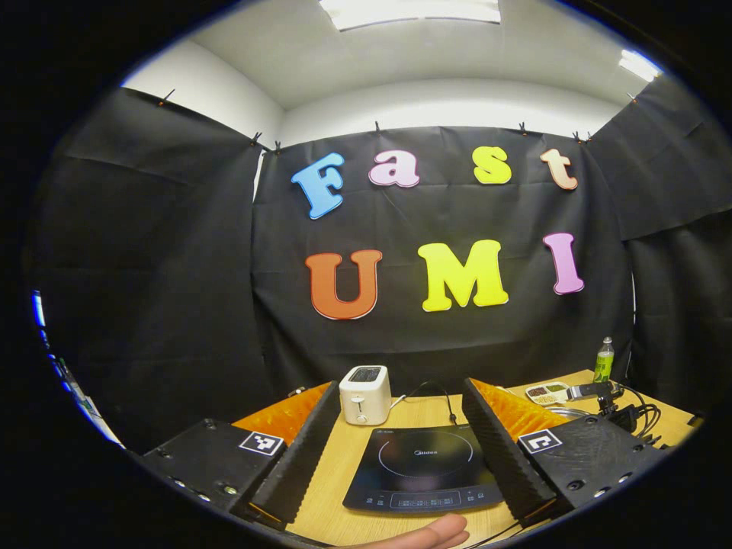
- the spot at pixel x=386, y=285 z-depth: 93 centimetres
- dist the spot at pixel x=400, y=284 to the spot at pixel x=414, y=284: 5 centimetres
- range to the spot at pixel x=383, y=264: 95 centimetres
- measured depth of the spot at pixel x=489, y=220: 88 centimetres
- measured depth of the spot at pixel x=414, y=284: 91 centimetres
- estimated depth of the spot at pixel x=400, y=284: 92 centimetres
- depth at the spot at pixel x=319, y=239: 101 centimetres
